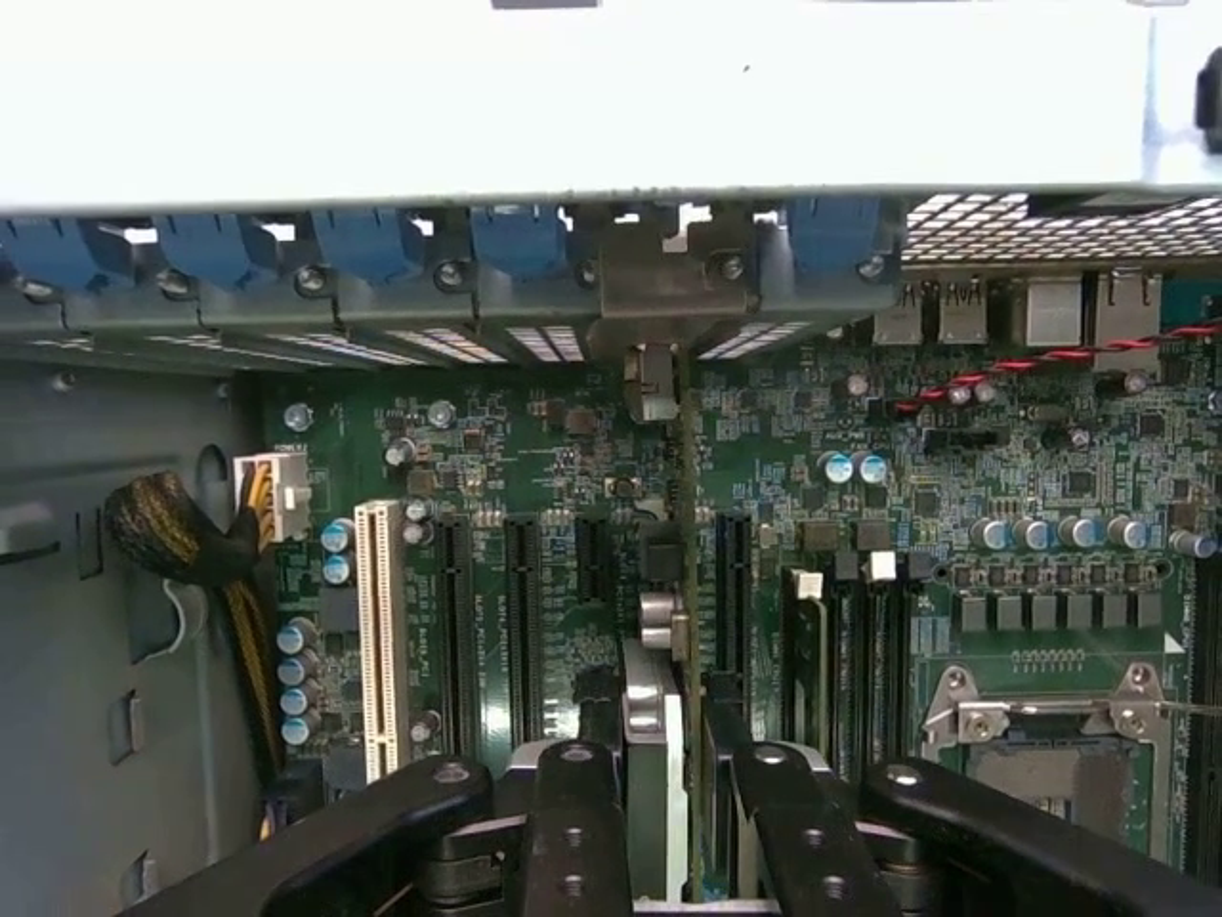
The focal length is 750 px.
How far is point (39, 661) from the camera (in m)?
0.141
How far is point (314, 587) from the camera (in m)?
0.221
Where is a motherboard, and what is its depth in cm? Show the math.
Pixel: (951, 581)
Endpoints: (277, 568), (1194, 601)
Size in pixels = √((1194 − 277)² + (601 − 568)²) = 918 px
Physical size ≈ 27.3 cm
Distance = focal length × physical size ÷ size in pixels = 750 × 27.3 ÷ 918 = 22.3 cm
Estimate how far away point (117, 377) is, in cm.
16.4
